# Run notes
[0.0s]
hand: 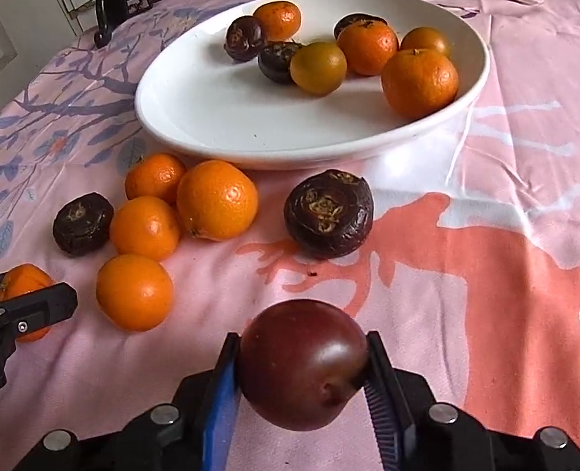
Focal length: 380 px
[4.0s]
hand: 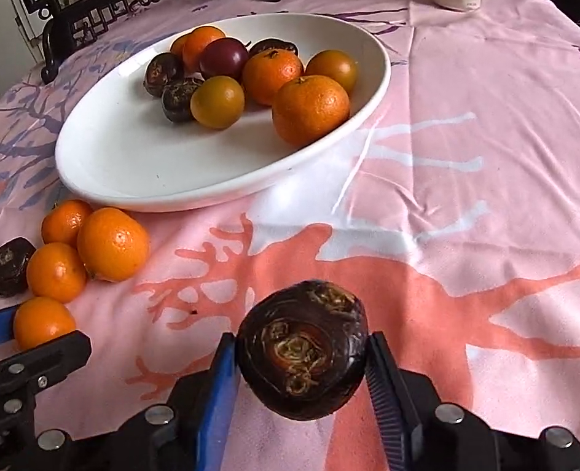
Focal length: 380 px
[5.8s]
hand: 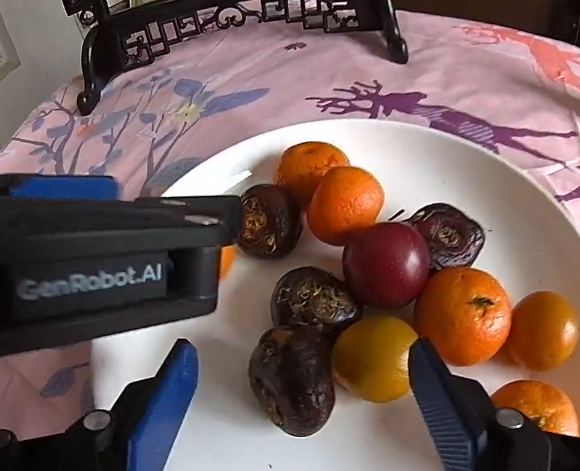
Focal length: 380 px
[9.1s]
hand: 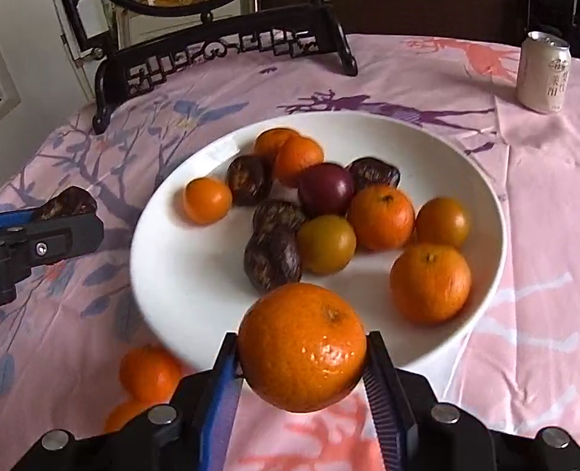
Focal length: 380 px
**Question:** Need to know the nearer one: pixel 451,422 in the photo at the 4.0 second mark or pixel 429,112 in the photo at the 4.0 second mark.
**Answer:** pixel 451,422 in the photo at the 4.0 second mark

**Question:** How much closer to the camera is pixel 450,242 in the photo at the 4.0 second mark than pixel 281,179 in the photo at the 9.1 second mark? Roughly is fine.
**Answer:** 0.11 m

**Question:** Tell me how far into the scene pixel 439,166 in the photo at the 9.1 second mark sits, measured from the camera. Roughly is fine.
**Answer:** around 0.27 m

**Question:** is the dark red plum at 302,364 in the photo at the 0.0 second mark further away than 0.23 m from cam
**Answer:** no

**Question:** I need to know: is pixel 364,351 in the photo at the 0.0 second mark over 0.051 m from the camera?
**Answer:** yes

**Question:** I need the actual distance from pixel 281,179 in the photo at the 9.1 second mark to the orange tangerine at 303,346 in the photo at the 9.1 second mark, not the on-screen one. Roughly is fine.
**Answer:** around 0.19 m

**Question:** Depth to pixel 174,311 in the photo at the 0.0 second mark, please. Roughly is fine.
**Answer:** around 0.17 m

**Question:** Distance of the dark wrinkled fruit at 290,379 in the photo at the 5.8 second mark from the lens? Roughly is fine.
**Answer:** around 0.13 m

